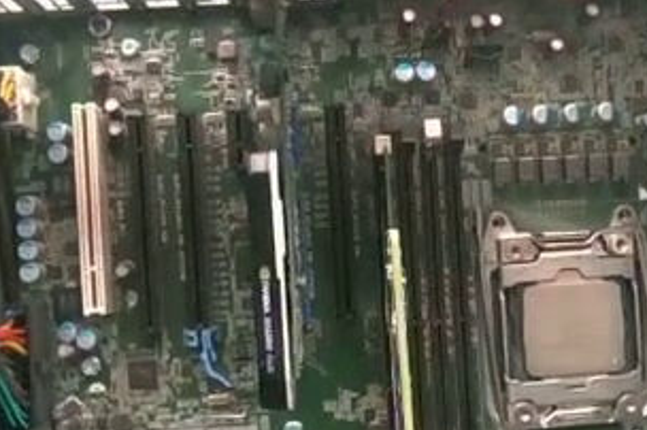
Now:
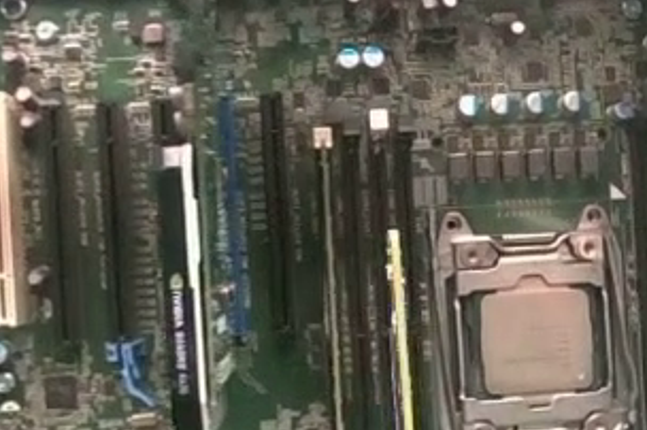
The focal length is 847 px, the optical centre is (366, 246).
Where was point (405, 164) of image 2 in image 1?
[455, 169]
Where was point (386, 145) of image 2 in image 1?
[438, 152]
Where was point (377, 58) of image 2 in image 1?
[430, 72]
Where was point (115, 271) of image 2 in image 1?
[194, 265]
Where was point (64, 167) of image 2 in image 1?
[148, 171]
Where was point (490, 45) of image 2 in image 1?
[531, 60]
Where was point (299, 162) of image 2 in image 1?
[357, 167]
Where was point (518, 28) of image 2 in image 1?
[557, 45]
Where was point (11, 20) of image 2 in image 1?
[98, 37]
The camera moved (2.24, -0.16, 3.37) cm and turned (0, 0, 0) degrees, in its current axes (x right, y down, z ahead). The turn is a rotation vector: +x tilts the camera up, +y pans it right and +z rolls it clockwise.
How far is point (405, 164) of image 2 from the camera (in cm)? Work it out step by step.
Same point in image 1: (455, 169)
Lens distortion: small
With the camera's turn undone = (455, 169) rotated by (0, 0, 0) degrees = (455, 169)
Shift in x = 455 − 405 = 50 px
Pixels from centre = 455 − 366 = 89 px
Depth = (focal length × move right − pixels from centre × move ahead) / shift = (847 × 2.24 − 89 × 3.37) / 50 = (1897.28 − 299.93) / 50 = 1597.35 / 50 = 31.9 cm
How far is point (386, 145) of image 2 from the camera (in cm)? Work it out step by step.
Same point in image 1: (438, 152)
Lens distortion: small
With the camera's turn undone = (438, 152) rotated by (0, 0, 0) degrees = (438, 152)
Shift in x = 438 − 386 = 52 px
Pixels from centre = 438 − 366 = 72 px
Depth = (focal length × move right − pixels from centre × move ahead) / shift = (847 × 2.24 − 72 × 3.37) / 52 = (1897.28 − 242.64) / 52 = 1654.64 / 52 = 31.8 cm
